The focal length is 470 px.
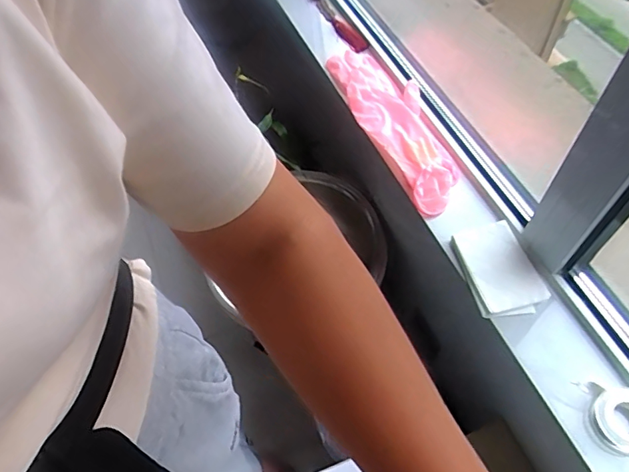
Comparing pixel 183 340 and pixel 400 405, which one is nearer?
pixel 400 405

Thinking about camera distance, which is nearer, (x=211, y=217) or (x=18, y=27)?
(x=18, y=27)

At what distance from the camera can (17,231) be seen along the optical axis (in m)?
0.17

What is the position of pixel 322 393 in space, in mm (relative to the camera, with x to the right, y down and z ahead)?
(5, 90, 267)

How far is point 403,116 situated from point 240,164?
631 millimetres

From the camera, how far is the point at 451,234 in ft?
2.27

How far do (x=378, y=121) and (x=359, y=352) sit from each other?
63.7 cm

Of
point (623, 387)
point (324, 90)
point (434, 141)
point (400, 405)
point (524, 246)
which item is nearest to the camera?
point (400, 405)

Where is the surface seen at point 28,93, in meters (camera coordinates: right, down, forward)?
(-0.100, -0.050, 0.163)

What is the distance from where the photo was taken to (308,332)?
265 mm

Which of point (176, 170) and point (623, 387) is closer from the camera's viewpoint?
point (176, 170)

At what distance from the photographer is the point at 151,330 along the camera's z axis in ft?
1.14

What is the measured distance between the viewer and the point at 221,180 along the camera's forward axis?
24.1 cm

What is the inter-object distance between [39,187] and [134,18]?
8.9 centimetres

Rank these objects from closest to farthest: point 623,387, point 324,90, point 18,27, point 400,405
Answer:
point 18,27 < point 400,405 < point 623,387 < point 324,90

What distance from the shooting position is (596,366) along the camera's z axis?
58.8 centimetres

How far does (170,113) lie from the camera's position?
0.22 meters

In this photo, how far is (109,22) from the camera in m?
0.20

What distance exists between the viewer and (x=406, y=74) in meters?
0.87

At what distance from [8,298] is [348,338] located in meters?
0.16

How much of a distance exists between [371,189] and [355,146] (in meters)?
0.09

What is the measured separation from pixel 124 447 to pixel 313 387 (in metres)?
0.13

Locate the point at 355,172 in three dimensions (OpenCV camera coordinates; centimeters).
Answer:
(8.3, -12.9, 94.6)
